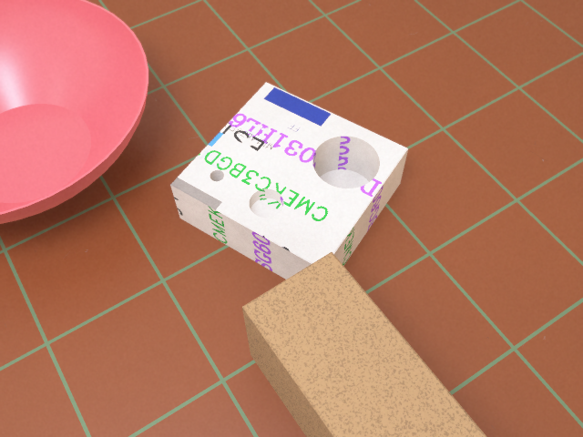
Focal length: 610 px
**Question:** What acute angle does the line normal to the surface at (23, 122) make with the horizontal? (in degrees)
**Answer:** 90 deg

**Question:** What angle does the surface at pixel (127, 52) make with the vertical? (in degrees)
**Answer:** 30 deg

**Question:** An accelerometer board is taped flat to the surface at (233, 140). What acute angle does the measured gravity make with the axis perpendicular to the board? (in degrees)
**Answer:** 0 deg

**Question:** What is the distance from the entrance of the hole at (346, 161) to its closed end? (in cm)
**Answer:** 2.7 cm

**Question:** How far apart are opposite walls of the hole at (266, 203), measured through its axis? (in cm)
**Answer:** 1.6 cm

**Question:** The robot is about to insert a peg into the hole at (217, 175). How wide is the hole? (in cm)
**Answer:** 0.7 cm

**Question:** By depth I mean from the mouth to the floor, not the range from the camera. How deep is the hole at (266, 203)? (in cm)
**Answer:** 0.8 cm

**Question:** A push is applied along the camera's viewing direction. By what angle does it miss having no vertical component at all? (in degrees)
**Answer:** 57 deg

